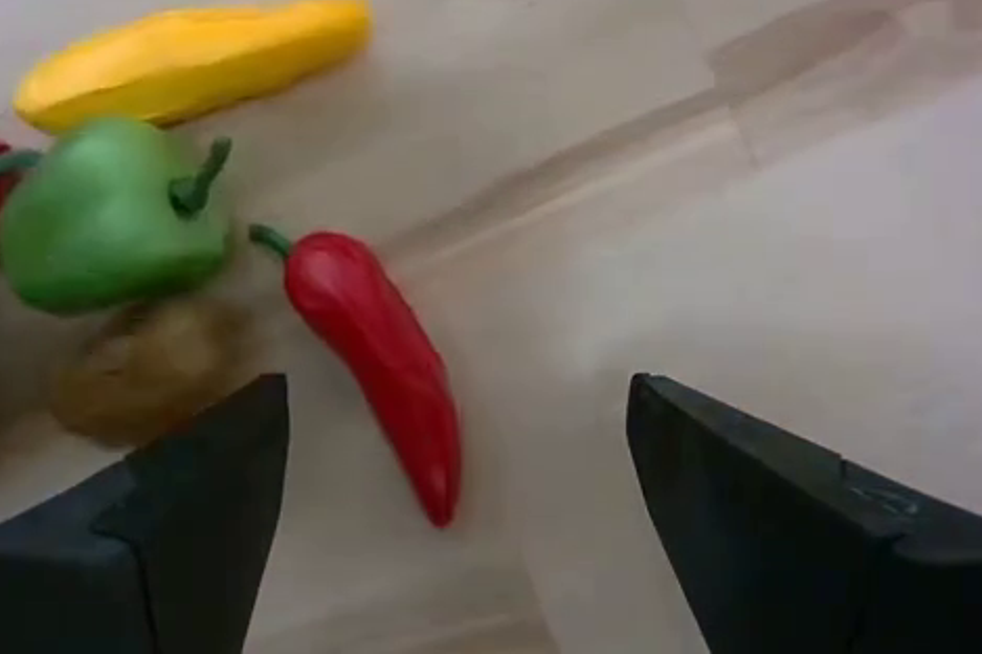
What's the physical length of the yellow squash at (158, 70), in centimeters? Maybe 6 centimeters.
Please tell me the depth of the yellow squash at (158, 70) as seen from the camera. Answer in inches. It's 4 inches away.
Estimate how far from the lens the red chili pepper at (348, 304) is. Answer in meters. It's about 0.11 meters away.
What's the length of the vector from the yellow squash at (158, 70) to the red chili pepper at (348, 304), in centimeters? roughly 5 centimeters
